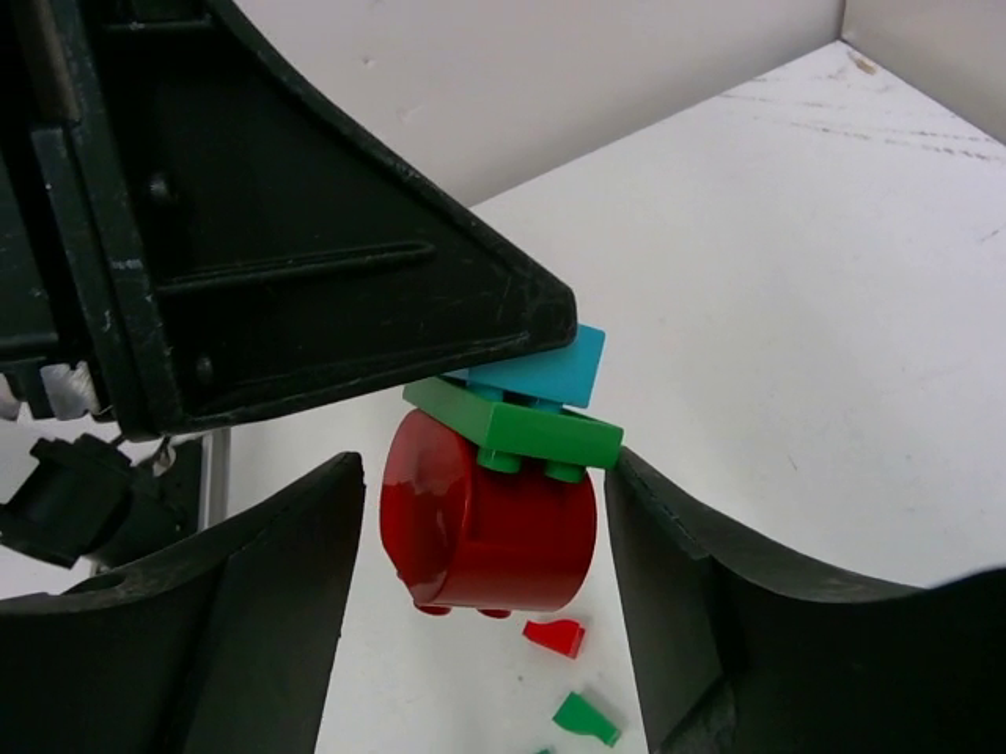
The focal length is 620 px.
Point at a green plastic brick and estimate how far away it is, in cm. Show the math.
Pixel: (571, 439)
Opposite edges: (503, 452), (516, 403)
Apparent span = √((516 − 503)² + (452 − 403)²) = 51 px
Actual span ≈ 1.0 cm
Distance = focal length × actual span ÷ apparent span = 620 × 1.0 ÷ 51 = 12.2 cm
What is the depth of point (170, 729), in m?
0.068
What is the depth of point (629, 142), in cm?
63.5
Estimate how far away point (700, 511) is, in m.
0.100
